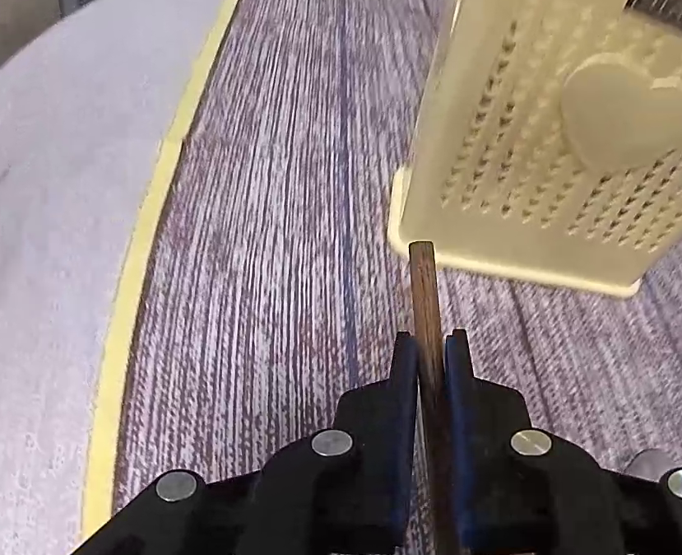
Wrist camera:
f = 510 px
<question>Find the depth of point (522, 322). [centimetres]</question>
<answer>21.2 centimetres from the camera.</answer>
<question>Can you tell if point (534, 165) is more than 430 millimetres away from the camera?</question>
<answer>Nope.</answer>
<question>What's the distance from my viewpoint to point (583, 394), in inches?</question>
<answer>It's about 7.6 inches away.</answer>
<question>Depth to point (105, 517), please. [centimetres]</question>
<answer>Somewhere near 14.4 centimetres.</answer>
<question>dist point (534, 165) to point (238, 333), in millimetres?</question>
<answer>Best guess: 129 millimetres.</answer>
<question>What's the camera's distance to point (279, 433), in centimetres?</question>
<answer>17.1 centimetres.</answer>
